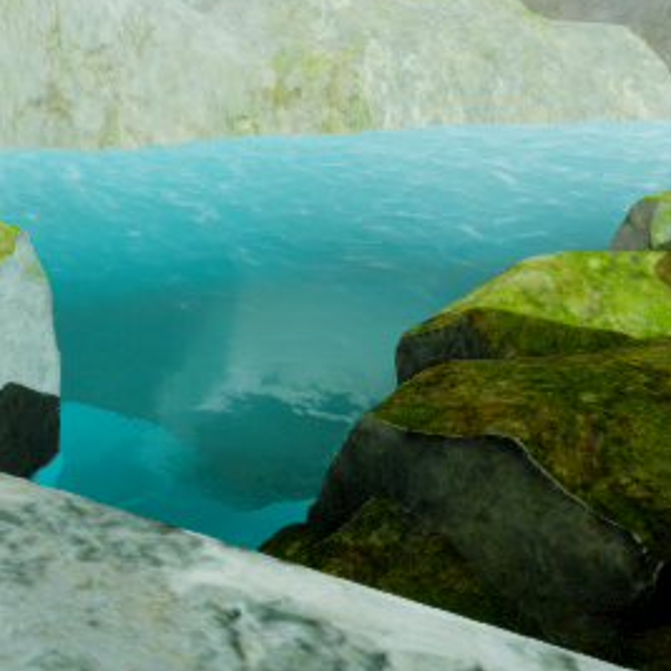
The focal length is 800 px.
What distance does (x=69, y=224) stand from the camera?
110 feet

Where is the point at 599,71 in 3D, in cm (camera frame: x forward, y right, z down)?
(4841, 1264, -1276)

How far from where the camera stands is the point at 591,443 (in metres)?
8.37

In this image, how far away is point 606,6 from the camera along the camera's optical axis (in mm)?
55916

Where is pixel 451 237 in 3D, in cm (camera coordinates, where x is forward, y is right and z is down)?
(3973, 476, -403)

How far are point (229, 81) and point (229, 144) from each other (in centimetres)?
313

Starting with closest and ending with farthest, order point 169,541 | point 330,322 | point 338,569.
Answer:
point 169,541, point 338,569, point 330,322

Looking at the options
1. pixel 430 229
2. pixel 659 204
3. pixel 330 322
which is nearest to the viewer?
pixel 659 204

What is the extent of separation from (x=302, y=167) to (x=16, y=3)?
1414 centimetres

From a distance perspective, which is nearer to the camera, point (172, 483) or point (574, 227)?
point (172, 483)

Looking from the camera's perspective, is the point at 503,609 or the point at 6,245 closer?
the point at 503,609

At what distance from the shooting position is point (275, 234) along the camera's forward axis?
3703cm

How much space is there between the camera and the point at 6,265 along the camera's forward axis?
12.7 metres

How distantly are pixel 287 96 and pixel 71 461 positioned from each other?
26617mm

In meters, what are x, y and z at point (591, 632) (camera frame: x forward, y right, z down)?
(7.51, 2.26, 2.70)

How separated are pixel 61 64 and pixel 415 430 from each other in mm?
32495

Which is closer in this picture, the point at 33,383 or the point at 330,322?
the point at 33,383

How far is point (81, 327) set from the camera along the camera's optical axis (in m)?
31.2

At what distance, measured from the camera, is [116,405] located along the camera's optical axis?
30.2 meters

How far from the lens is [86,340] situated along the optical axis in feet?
101

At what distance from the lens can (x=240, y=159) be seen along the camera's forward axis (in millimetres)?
38464

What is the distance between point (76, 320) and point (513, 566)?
86.1 feet

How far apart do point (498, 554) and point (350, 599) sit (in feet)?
25.3
